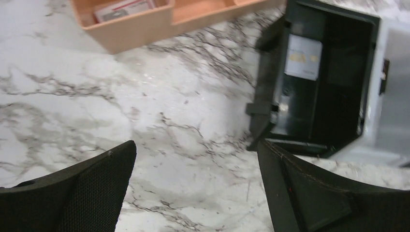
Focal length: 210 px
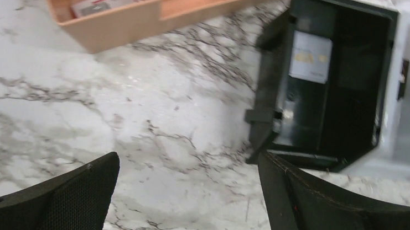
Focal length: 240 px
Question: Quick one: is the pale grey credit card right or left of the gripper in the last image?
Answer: right

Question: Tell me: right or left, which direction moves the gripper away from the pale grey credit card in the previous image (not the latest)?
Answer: left

